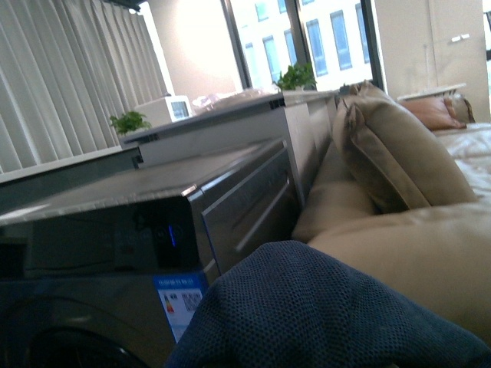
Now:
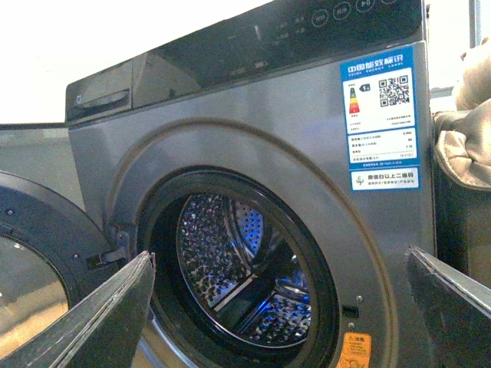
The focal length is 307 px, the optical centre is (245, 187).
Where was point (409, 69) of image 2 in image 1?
[198, 289]
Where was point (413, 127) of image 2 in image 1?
hidden
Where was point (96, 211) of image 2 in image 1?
out of view
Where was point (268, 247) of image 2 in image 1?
hidden
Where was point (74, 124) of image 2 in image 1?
out of view
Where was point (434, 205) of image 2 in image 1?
out of view
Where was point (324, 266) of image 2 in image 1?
out of view
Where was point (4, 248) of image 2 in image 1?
out of view
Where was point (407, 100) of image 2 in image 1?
hidden
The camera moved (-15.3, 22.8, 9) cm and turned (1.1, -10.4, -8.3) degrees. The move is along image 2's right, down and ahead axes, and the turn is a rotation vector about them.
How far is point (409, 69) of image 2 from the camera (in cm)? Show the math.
In image 1: (198, 289)
Lens distortion: small
With the camera's turn undone = (198, 289) rotated by (-1.1, 10.4, 8.3) degrees = (239, 290)
Parallax in y = 290 − 69 = 221 px
Pixels from centre = 290 − 187 = 103 px
Depth = (focal length × move down − pixels from centre × move ahead) / parallax = (307 × 22.8 − 103 × 9) / 221 = (6999.6 − 927) / 221 = 6072.6 / 221 = 27.5 cm
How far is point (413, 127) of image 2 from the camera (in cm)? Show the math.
In image 1: hidden, so can't triangulate
Estimated depth ≈ 27.7 cm
